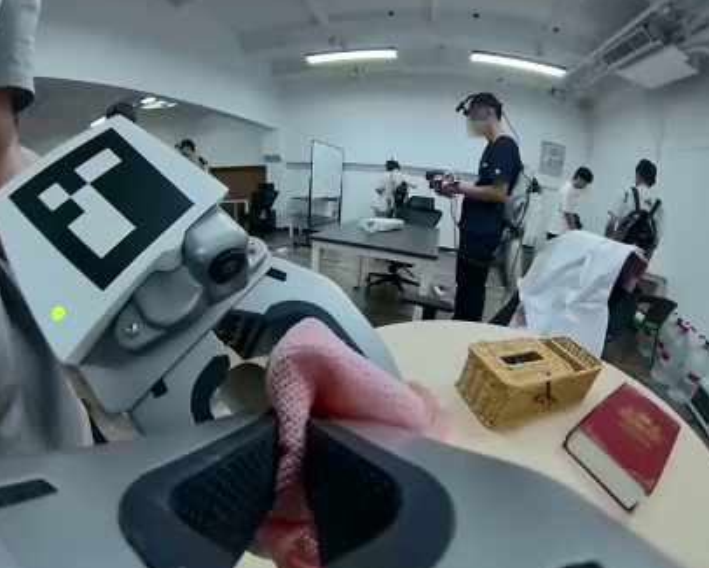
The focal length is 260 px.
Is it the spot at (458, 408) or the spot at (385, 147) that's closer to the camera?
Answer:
spot at (458, 408)
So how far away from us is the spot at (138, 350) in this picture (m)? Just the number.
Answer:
0.08
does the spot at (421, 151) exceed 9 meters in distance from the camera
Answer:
Nope.
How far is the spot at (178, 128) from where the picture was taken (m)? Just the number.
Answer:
3.73
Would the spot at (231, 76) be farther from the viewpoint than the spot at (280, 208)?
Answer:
Nope.
